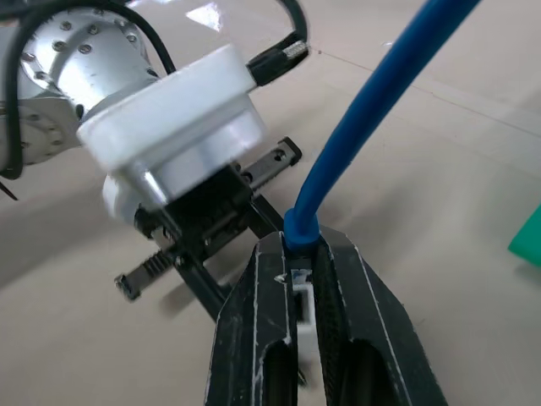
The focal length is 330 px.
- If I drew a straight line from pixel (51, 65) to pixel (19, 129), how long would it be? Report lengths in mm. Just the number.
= 33
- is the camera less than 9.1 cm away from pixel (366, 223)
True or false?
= false
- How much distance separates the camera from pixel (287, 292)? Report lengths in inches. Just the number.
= 2.6
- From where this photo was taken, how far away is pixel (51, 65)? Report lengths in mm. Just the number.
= 148
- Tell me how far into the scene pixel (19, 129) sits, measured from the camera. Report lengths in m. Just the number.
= 0.151
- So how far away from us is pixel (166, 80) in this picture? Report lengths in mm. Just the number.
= 87
